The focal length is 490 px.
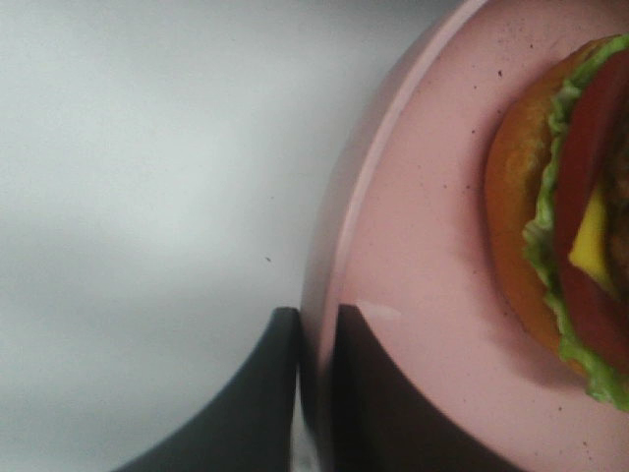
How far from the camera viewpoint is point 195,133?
0.199 m

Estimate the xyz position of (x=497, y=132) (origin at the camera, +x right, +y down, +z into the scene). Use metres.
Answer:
(0.053, -0.025, 0.144)

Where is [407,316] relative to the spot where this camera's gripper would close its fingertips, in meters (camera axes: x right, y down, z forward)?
(0.025, -0.005, 0.014)

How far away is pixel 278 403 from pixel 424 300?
2.73 inches

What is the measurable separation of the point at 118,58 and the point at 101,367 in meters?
0.119

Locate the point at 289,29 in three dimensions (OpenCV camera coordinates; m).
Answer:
(-0.011, -0.080, 0.211)

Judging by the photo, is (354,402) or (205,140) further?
(205,140)

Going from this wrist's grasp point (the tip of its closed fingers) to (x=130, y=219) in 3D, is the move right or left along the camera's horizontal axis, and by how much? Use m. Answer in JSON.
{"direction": "left", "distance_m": 0.071}

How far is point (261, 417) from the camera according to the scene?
2.86 inches

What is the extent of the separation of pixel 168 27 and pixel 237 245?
90 millimetres

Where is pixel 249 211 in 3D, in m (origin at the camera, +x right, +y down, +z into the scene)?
(-0.028, -0.003, 0.212)

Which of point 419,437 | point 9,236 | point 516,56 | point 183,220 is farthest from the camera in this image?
point 183,220

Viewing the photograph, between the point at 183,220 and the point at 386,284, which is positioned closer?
the point at 386,284

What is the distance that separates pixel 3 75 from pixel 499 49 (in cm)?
15.8

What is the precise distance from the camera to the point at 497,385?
0.486ft

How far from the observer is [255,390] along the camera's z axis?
81mm

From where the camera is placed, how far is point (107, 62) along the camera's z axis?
180mm

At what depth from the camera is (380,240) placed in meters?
0.128

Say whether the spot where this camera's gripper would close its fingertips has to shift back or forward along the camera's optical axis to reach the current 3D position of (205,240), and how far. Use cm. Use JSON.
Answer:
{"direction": "forward", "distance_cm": 8.5}

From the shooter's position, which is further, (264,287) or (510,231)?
(264,287)

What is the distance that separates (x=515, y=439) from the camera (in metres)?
0.152

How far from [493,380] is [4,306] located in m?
0.168

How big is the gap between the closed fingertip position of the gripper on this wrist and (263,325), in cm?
11.0

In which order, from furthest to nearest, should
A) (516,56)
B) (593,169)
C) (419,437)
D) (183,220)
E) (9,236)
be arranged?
(183,220), (9,236), (516,56), (593,169), (419,437)

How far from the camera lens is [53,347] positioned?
0.187 meters

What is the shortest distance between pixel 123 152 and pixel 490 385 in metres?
0.150

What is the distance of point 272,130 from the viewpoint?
21.5 cm
